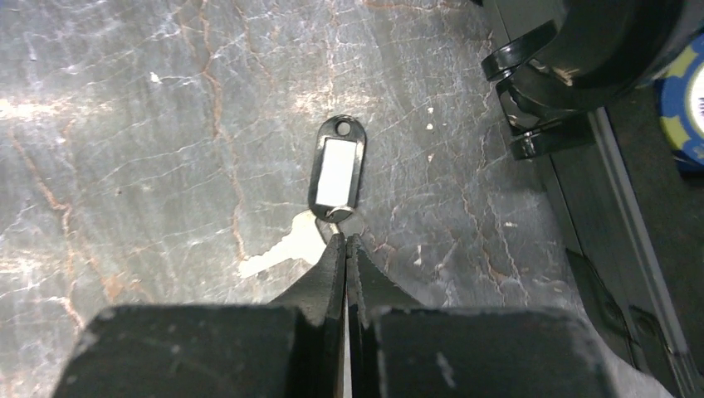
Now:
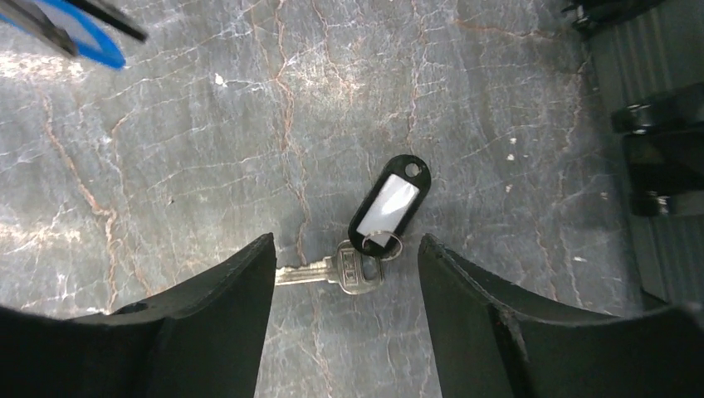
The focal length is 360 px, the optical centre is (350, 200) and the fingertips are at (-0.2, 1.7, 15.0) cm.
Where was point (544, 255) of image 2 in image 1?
[473, 223]
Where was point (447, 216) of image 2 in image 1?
[372, 189]
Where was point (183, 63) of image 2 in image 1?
[122, 65]
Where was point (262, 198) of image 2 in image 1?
[199, 184]
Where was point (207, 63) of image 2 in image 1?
[143, 63]
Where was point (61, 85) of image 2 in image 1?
[20, 94]
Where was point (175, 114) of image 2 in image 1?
[118, 112]
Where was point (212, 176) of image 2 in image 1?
[153, 166]
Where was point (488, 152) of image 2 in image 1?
[407, 123]
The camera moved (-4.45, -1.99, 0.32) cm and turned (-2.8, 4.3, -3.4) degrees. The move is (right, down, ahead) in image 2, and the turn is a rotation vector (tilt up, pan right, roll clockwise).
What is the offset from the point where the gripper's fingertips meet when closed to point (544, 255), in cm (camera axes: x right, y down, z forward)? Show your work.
Match in image 1: (473, 223)
Lens distortion: small
Without the rotation = (473, 223) rotated by (2.8, -4.3, 3.4) degrees = (442, 211)
Shift in x = 442 − 544 = -102 px
Pixels from centre = 442 − 350 = 92 px
Depth = (focal length × move right − pixels from centre × move ahead) ÷ shift = (360 × (-4.45) − 92 × 0.32) ÷ (-102) = (-1602 − 29.44) ÷ (-102) = -1631.44 ÷ (-102) = 16.0 cm
Right of the camera = (x − centre x) × depth ÷ focal length = (544 − 350) × 16.0 ÷ 360 = 8.6 cm
Down from the camera = (y − centre y) × depth ÷ focal length = (255 − 200) × 16.0 ÷ 360 = 2.4 cm
Offset = (right, down, depth) − fingertips = (8.6, 2.4, 16.0) − (-0.2, 1.7, 15.0) = (8.8, 0.7, 1.0) cm
Is that point where the fingertips would close? no
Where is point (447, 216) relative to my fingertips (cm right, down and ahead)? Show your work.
Match in image 1: (372, 189)
Lens distortion: small
Without the rotation = (372, 189) rotated by (2.8, -4.3, 3.4) degrees = (346, 172)
Shift in x = 346 − 447 = -101 px
Pixels from centre = 346 − 350 = -4 px
Depth = (focal length × move right − pixels from centre × move ahead) ÷ shift = (360 × (-4.45) − (-4) × 0.32) ÷ (-101) = (-1602 − (-1.28)) ÷ (-101) = -1600.72 ÷ (-101) = 15.8 cm
Right of the camera = (x − centre x) × depth ÷ focal length = (447 − 350) × 15.8 ÷ 360 = 4.3 cm
Down from the camera = (y − centre y) × depth ÷ focal length = (216 − 200) × 15.8 ÷ 360 = 0.7 cm
Offset = (right, down, depth) − fingertips = (4.3, 0.7, 15.8) − (-0.2, 1.7, 15.0) = (4.5, -1.0, 0.8) cm
Is that point where the fingertips would close? maybe
